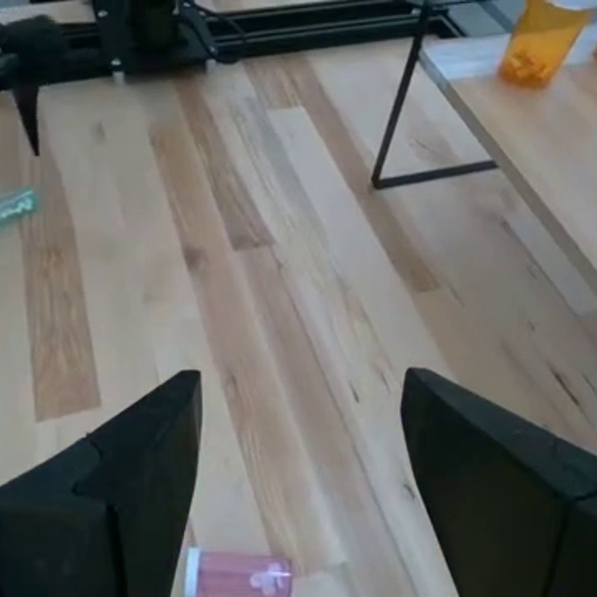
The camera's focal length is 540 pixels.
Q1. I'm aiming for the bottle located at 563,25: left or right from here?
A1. Going by the photo, right.

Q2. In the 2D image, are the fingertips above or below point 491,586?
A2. The fingertips appear above point 491,586 in the 2D image.

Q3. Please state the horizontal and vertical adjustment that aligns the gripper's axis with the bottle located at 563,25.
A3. Shift 19.0 centimetres to the right and 10.2 centimetres up.

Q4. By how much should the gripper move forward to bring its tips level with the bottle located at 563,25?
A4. About 29.4 centimetres along the axis.

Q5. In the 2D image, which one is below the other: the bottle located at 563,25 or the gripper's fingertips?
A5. The gripper's fingertips appear below the bottle located at 563,25 in the 2D image.

